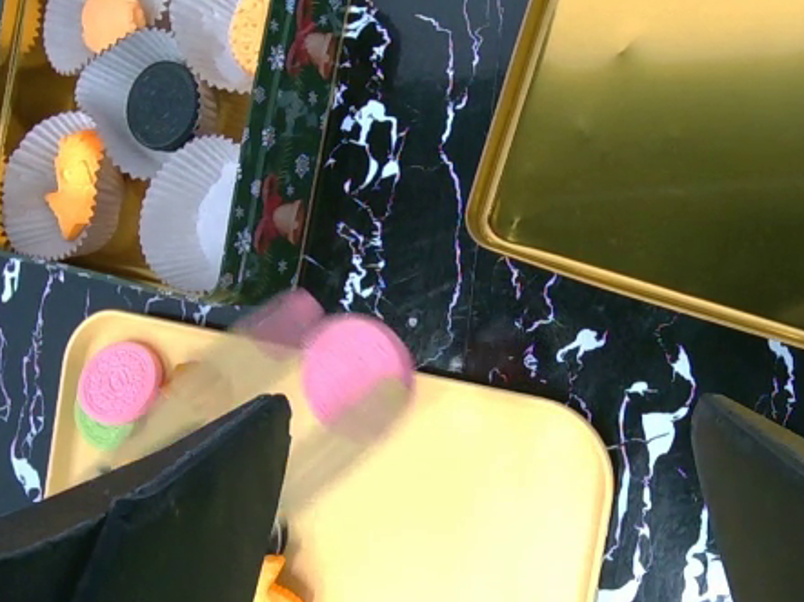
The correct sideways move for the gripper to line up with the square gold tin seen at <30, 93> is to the left.
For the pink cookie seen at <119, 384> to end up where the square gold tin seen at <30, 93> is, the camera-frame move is 5 centimeters left, 15 centimeters up and 0 centimeters forward.
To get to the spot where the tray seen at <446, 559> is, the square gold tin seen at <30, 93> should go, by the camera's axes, 22 centimeters right, 23 centimeters down and 5 centimeters back.
